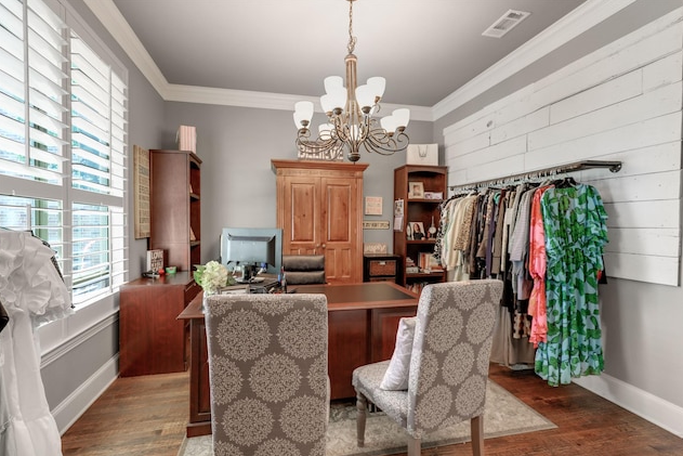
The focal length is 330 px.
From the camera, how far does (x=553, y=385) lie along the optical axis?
7.47 ft

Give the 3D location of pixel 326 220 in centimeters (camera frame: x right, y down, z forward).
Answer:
(-18, -9, 391)

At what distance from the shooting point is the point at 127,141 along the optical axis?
2911mm

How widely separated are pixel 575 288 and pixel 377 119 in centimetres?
309

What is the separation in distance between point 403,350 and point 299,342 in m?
0.58

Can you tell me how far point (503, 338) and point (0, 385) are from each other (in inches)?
121

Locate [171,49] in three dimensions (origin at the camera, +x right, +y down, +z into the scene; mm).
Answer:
(-1563, -1642, 3072)

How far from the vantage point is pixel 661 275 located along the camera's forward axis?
206 cm

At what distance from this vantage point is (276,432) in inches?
51.1

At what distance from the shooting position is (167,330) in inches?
109

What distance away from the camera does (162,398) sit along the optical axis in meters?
2.39

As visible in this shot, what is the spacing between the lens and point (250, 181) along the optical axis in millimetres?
4211

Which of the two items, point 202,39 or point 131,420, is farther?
point 202,39

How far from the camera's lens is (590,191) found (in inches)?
90.0

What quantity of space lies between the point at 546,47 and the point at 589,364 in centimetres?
258

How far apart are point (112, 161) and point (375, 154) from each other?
2.96 meters

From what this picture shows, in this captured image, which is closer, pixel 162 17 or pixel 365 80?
pixel 162 17

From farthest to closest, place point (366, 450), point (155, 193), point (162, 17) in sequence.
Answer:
point (155, 193) > point (162, 17) > point (366, 450)

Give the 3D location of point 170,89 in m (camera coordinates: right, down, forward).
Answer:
(-2.01, -1.63, 3.92)

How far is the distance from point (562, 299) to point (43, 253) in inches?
111

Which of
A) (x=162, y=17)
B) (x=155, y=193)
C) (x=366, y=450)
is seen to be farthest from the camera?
(x=155, y=193)

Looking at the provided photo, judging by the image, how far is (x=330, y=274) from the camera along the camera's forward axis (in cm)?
395

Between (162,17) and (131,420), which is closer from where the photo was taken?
(131,420)
